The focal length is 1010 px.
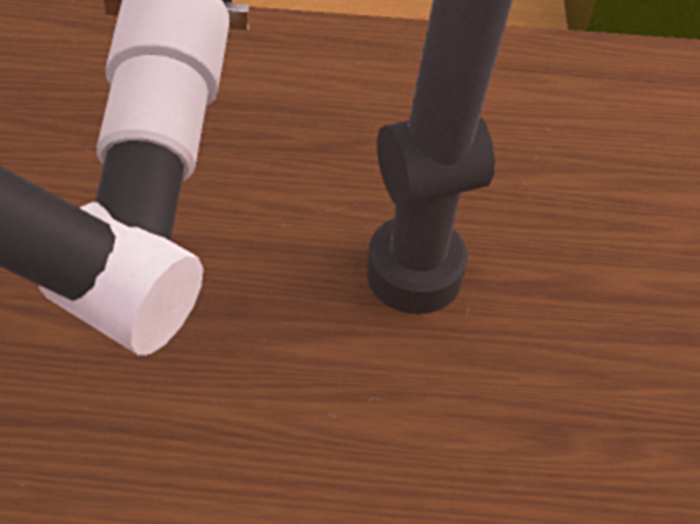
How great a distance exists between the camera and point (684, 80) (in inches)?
35.11

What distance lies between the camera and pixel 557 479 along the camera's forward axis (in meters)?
0.651

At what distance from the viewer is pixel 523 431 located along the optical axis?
671mm

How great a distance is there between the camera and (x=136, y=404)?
66.6 cm

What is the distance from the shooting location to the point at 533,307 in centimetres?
73.2

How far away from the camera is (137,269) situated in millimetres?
476

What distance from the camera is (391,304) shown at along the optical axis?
0.717 metres

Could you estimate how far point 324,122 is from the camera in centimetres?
83.6

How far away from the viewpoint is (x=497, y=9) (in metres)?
0.512
